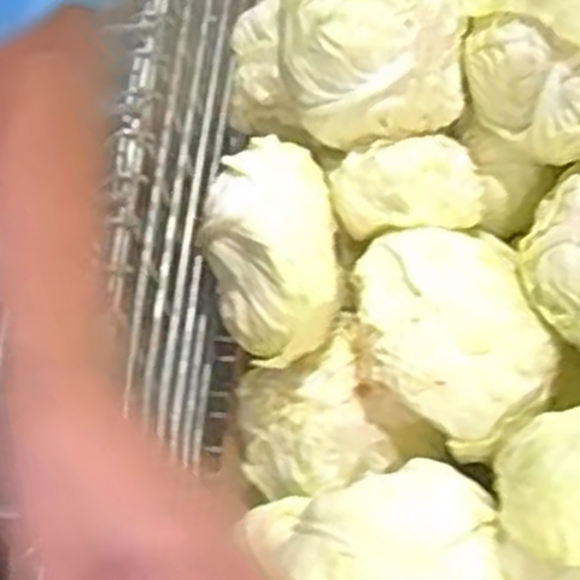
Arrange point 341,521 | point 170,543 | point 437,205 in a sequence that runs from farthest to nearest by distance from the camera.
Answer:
point 437,205 → point 341,521 → point 170,543

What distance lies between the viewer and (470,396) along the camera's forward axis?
0.657m

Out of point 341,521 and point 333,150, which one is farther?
point 333,150

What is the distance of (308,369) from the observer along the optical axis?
2.435ft

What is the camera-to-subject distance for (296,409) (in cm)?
72.5

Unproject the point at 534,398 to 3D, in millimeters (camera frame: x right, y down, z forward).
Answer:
(180, 80, 676)

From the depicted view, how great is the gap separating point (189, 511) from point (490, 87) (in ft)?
1.615

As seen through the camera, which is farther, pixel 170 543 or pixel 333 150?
pixel 333 150

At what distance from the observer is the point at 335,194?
721mm

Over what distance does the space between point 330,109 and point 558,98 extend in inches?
6.53

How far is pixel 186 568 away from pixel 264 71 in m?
0.518

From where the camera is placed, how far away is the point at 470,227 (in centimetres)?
73.3

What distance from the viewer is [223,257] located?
680 mm

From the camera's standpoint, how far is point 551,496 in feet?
1.958

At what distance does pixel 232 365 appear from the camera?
2.788ft

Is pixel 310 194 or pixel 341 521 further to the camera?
pixel 310 194

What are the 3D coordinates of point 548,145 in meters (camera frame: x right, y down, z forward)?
(0.194, -0.108, 0.694)

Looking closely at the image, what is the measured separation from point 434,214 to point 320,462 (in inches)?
8.24

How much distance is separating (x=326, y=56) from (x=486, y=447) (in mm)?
307

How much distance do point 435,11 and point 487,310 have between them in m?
0.224

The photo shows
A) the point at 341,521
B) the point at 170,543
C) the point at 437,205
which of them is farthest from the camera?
the point at 437,205

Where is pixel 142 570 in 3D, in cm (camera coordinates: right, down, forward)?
(-5.2, 10.0, 32.5)

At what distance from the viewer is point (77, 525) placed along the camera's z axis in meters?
0.329
